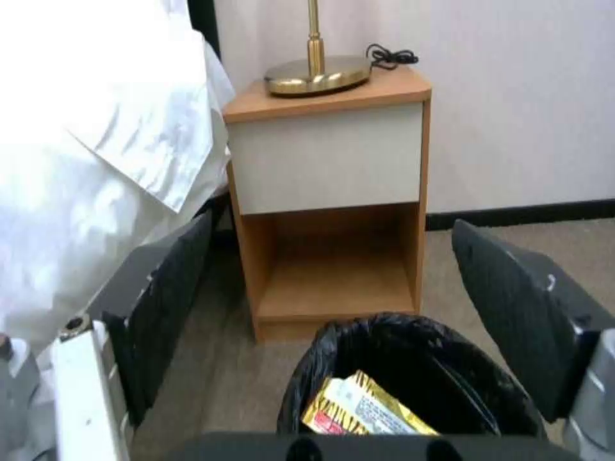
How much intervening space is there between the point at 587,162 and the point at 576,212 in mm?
127

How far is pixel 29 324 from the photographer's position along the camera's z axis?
0.851 ft

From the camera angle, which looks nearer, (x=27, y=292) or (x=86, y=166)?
(x=27, y=292)

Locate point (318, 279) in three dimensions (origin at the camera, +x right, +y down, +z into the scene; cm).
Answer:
(3.4, 9.8, 83.9)

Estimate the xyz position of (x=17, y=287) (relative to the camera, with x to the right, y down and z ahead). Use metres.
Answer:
(-0.235, 0.034, 0.252)

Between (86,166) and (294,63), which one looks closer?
(86,166)

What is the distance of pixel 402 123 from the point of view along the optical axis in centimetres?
56.3

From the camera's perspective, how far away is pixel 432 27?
855 millimetres

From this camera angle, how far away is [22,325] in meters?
0.255

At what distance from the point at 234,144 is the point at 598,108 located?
3.363 ft

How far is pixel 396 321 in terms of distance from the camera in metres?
0.417

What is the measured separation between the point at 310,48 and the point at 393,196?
0.957 ft

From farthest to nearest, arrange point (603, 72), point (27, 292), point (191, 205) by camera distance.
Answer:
point (603, 72)
point (191, 205)
point (27, 292)

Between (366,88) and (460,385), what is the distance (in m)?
0.424

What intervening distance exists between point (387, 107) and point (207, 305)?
2.158 feet

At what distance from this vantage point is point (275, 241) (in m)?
0.962

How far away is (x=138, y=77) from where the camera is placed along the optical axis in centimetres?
36.2

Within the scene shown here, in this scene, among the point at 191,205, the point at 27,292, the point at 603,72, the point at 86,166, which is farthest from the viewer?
the point at 603,72

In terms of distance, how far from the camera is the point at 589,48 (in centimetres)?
83.3

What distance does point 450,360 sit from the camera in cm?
38.6

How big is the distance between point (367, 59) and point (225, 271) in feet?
2.138

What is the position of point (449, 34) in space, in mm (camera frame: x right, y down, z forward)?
(397, -409, 856)

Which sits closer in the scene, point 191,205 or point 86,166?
point 86,166
